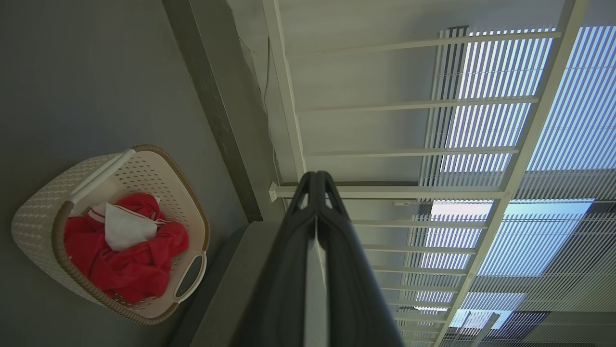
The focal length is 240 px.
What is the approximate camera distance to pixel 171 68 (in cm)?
61.8

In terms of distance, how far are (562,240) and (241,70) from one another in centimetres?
182.0

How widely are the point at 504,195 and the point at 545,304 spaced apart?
1303 mm

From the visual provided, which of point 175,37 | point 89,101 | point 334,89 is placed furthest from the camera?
point 334,89

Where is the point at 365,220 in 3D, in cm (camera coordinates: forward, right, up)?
(115.1, 28.8, -27.4)

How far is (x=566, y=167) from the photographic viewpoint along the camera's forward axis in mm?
1003

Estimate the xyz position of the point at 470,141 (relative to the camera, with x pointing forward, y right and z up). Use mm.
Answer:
(887, 625, 90)

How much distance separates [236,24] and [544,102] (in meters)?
1.055

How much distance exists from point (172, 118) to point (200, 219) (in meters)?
0.287

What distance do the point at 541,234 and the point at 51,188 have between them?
1862 millimetres

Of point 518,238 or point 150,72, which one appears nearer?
point 150,72

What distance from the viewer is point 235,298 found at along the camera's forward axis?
592 mm

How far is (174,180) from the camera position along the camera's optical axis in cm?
46.3

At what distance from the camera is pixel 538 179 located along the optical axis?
1.051 metres

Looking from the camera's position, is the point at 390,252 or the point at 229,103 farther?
the point at 390,252

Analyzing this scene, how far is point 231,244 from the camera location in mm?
768

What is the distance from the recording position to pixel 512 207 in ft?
3.720

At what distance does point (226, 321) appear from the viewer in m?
0.545

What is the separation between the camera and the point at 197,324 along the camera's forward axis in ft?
1.811

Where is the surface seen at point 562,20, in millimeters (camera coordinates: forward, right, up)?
(613, 724, 409)

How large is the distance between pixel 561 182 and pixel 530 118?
585 millimetres

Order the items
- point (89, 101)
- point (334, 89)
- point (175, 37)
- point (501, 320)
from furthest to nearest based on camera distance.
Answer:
point (501, 320), point (334, 89), point (175, 37), point (89, 101)
